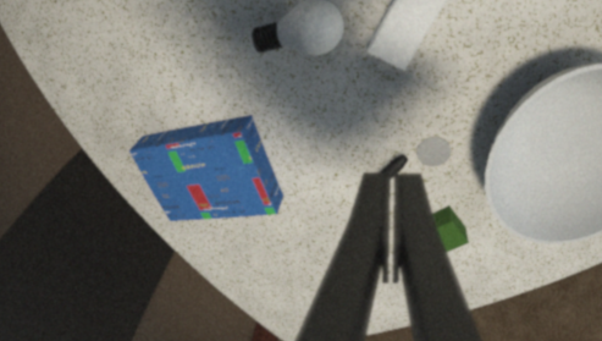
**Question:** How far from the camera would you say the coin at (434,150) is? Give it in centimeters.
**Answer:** 25.8 cm

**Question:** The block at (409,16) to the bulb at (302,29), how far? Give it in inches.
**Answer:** 2.4 in

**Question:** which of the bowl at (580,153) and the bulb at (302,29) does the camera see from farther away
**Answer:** The bowl

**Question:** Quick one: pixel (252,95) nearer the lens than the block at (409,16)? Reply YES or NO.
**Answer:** NO

